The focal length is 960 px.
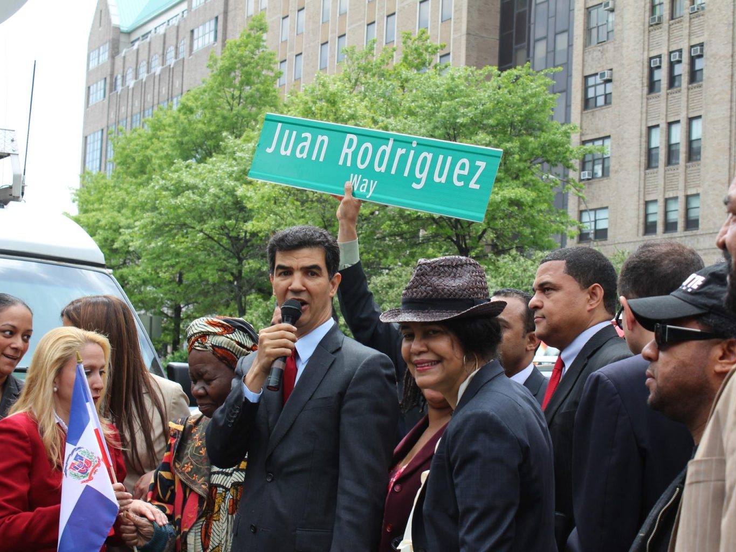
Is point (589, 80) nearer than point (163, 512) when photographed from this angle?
No

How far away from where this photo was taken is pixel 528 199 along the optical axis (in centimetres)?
2628

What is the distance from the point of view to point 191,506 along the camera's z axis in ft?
14.7

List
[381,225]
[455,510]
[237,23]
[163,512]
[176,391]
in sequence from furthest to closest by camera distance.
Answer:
[237,23] > [381,225] > [176,391] > [163,512] > [455,510]

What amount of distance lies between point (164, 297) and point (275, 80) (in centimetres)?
937

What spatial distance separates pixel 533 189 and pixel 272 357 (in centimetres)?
2479

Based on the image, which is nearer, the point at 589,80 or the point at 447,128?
the point at 447,128

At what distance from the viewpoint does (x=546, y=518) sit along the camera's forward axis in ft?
10.4

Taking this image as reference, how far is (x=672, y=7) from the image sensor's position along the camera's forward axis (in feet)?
131

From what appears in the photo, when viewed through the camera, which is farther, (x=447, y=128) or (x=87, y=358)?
(x=447, y=128)

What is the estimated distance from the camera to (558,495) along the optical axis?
4.20 metres

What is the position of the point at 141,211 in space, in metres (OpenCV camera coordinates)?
(-7.98, -2.27, 33.76)

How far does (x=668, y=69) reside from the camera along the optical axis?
131ft

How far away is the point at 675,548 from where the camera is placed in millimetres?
1807

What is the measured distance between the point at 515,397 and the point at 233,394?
1241 mm

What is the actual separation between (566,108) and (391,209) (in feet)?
65.7

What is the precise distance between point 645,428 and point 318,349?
1.40m

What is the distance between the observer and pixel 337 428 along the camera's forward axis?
3912mm

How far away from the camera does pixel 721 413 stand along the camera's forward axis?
1717mm

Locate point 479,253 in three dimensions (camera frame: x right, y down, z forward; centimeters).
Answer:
(326, -66, 2801)

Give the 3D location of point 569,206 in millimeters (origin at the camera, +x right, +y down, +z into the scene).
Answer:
(8987, -3088, 42456)

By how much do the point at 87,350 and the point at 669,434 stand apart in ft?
8.66

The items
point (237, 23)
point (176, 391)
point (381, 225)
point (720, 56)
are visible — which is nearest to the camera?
point (176, 391)
